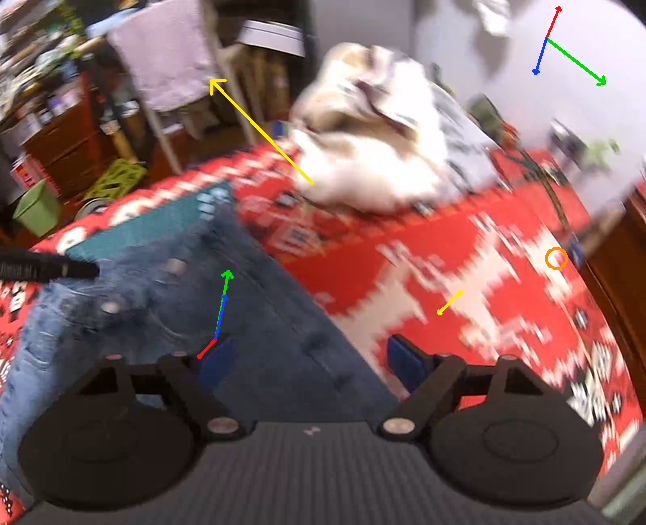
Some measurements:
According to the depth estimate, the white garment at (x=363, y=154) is 0.26m from the camera.
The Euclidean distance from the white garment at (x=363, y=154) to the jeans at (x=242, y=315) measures 0.18m.
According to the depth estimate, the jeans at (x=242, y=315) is 0.25m from the camera.
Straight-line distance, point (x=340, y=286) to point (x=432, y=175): 0.15m.
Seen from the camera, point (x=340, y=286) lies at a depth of 0.27m.
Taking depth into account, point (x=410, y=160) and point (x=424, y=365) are 0.24m apart.
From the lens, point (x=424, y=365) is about 0.10m away.
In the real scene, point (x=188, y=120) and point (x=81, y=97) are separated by 0.62m, point to point.
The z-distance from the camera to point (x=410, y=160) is 0.28m.
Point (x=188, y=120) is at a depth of 1.32m.
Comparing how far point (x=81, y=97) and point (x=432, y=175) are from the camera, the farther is point (x=81, y=97).
